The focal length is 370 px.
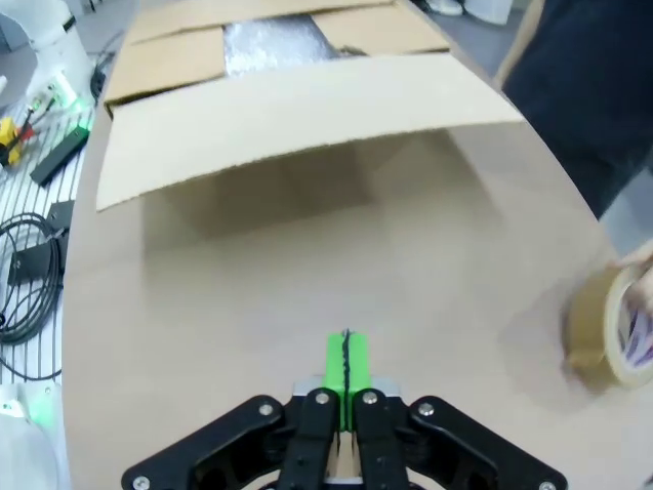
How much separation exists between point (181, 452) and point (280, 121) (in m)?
0.23

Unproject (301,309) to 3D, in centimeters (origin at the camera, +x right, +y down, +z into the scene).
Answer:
(-2.0, 5.3, 29.8)

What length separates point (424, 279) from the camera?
1.030ft

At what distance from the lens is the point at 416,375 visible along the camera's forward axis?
0.27m

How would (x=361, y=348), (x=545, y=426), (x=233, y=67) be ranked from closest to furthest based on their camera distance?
(x=361, y=348), (x=545, y=426), (x=233, y=67)

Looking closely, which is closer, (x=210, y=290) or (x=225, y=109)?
(x=225, y=109)

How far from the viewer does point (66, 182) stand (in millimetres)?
556

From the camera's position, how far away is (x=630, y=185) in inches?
64.75

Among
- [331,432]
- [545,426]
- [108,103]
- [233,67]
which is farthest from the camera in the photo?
[233,67]

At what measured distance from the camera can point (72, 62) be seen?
0.60 metres

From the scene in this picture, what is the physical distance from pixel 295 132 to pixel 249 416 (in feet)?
0.64

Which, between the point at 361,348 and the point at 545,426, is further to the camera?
the point at 545,426

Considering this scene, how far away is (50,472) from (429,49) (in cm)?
66.4

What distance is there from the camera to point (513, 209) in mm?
360

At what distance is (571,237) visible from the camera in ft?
1.13

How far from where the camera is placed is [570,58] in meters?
0.41

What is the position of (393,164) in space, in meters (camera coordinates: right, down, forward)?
(0.072, -0.087, 0.384)

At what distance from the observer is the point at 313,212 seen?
1.145 feet

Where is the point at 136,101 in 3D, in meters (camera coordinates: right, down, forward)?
(-0.172, -0.131, 0.284)

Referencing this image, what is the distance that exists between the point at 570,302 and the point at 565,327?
0.03 m

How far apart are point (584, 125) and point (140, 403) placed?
66.6cm

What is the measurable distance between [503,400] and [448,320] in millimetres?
84

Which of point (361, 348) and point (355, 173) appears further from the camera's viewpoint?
point (355, 173)
